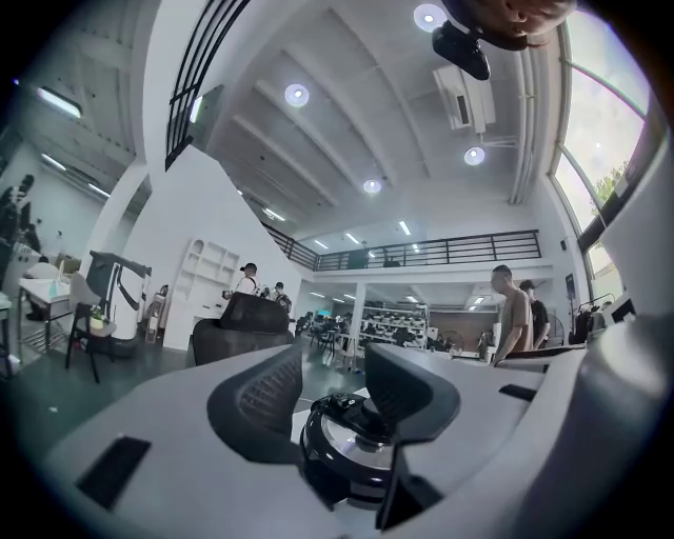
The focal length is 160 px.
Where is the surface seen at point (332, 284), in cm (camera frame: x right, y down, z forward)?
(-7.6, 79.2, 582.5)

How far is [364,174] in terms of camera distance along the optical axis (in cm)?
516.4

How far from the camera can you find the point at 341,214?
656.6 centimetres

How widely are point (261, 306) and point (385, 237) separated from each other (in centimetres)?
672.4

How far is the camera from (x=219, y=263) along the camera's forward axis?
8.767 ft

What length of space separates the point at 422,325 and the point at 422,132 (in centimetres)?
507.9

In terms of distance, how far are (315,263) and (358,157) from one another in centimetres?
427.9

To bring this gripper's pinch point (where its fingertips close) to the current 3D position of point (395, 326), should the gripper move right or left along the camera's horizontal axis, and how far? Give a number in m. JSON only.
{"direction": "right", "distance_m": 1.642}

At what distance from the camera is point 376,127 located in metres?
3.589

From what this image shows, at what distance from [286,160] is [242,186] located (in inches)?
92.76

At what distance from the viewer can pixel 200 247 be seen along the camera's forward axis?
2406 mm

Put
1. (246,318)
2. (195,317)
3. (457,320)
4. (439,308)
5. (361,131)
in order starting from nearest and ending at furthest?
(246,318) → (195,317) → (361,131) → (457,320) → (439,308)

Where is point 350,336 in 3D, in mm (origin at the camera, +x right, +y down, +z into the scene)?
(455, 2104, 4323)

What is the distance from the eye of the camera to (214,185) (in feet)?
8.706

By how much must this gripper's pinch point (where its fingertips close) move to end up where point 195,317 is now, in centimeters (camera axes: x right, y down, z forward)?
(-224.9, 82.3, 190.6)

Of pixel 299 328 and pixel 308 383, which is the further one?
pixel 299 328

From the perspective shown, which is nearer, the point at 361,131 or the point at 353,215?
the point at 361,131

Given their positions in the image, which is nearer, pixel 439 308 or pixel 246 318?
pixel 246 318

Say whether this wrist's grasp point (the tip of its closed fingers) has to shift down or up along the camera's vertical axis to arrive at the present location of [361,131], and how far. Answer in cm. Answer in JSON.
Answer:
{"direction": "up", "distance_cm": 366.8}

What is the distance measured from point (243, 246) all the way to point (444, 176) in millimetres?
6177

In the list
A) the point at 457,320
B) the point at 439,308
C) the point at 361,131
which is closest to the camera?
the point at 361,131

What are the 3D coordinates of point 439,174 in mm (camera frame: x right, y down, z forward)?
(3404, -2885, 4203)

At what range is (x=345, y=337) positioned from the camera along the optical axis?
14.329ft

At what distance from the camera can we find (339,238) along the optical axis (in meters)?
7.171

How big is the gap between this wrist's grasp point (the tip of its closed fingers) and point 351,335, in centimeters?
471.7

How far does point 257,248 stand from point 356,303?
3190 millimetres

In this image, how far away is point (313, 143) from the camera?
14.378 feet
